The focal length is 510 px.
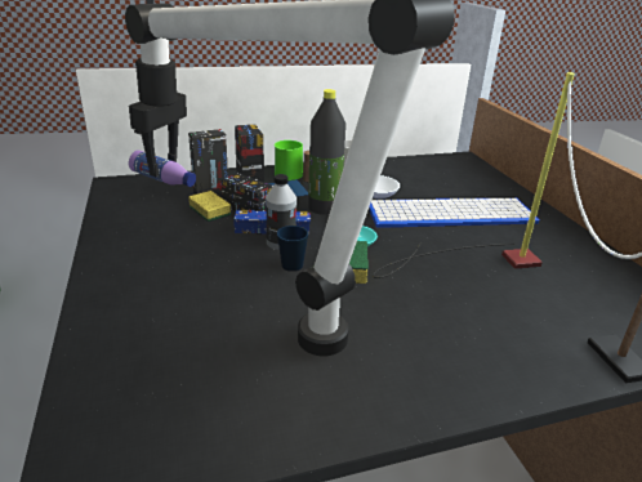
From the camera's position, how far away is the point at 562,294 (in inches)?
41.65

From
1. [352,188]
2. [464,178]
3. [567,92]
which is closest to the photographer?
[352,188]

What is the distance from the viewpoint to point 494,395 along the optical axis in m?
0.82

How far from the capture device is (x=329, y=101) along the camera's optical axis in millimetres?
1202

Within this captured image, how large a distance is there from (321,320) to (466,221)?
0.60m

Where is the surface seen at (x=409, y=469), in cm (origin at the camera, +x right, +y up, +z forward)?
(28.7, -74.2, 168.4)

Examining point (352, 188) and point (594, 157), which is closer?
point (352, 188)

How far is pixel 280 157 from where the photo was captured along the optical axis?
1.48m

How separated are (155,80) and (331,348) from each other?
60.3cm

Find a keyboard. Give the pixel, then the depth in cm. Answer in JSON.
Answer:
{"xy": [449, 213], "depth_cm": 132.2}

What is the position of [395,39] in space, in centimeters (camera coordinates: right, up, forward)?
(8.1, 22.1, 55.1)

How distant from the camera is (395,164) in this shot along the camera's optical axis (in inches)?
64.89

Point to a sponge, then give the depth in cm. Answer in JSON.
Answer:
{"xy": [209, 205], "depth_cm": 127.8}

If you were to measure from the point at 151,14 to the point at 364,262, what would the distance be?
0.62 metres

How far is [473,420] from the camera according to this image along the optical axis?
77.1 cm

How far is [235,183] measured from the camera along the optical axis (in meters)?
1.29

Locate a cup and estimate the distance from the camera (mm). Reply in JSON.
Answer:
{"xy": [290, 248], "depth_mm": 1056}

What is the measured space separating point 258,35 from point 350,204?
27.9cm

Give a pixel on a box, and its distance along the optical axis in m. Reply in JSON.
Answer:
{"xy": [245, 192], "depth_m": 1.269}

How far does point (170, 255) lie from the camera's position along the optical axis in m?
1.13

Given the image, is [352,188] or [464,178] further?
[464,178]
